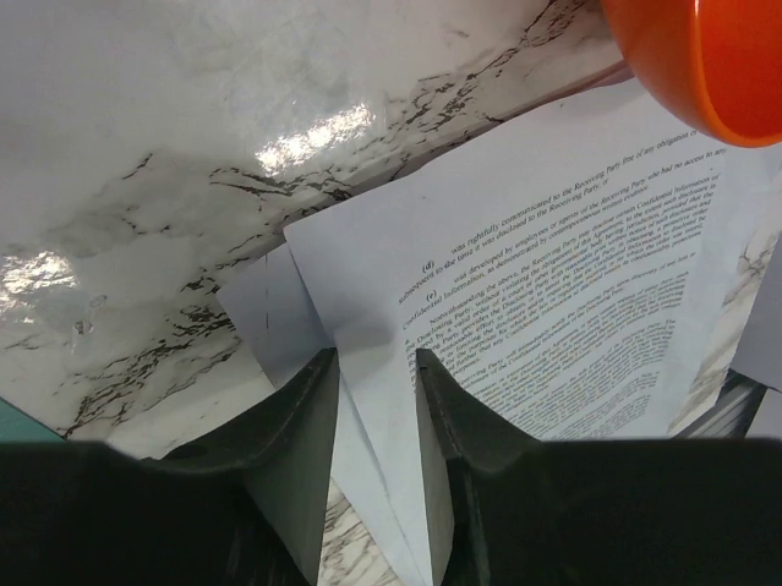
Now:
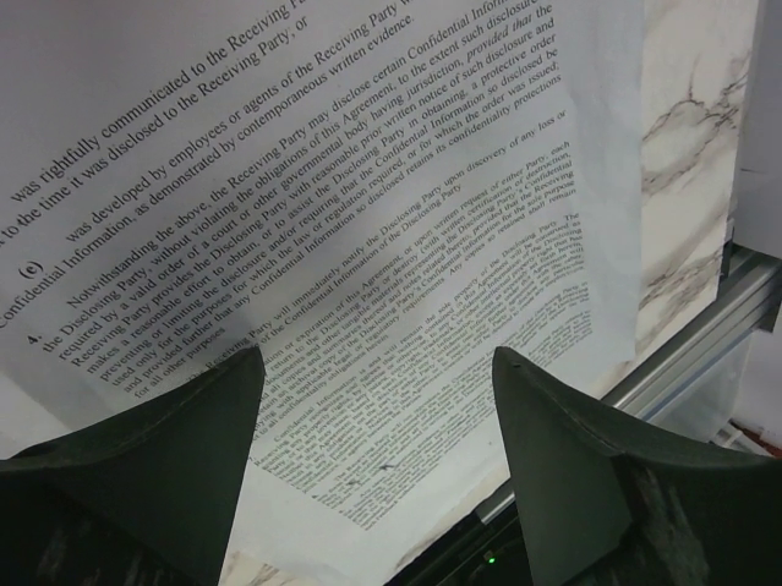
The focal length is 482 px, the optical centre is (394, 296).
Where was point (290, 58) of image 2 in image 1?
[591, 198]
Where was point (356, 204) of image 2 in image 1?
[575, 289]
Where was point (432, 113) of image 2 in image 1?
[632, 241]
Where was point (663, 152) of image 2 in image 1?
[722, 287]
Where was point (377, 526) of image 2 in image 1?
hidden
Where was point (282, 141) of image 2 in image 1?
[564, 243]
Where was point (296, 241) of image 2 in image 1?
[540, 306]
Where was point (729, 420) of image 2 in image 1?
hidden
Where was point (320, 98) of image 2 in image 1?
[592, 222]
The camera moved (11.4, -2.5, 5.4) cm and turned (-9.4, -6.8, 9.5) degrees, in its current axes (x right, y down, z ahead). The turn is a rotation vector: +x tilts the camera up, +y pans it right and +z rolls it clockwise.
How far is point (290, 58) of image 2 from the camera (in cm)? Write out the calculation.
Same point in image 1: (591, 198)
Lens distortion: small
Without the rotation = (591, 198) rotated by (9.4, 6.8, -9.5) degrees = (646, 63)
Disparity in x = 646 − 290 = 356 px
Pixels from centre = 646 − 394 = 252 px
Depth = (focal length × move right − pixels from centre × move ahead) / disparity = (482 × 11.4 − 252 × 5.4) / 356 = (5494.8 − 1360.8) / 356 = 4134 / 356 = 11.6 cm
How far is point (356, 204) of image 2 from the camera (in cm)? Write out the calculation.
Same point in image 1: (575, 289)
Lens distortion: small
Without the rotation = (575, 289) rotated by (9.4, 6.8, -9.5) degrees = (638, 169)
Disparity in x = 638 − 356 = 282 px
Pixels from centre = 638 − 394 = 244 px
Depth = (focal length × move right − pixels from centre × move ahead) / disparity = (482 × 11.4 − 244 × 5.4) / 282 = (5494.8 − 1317.6) / 282 = 4177.2 / 282 = 14.8 cm
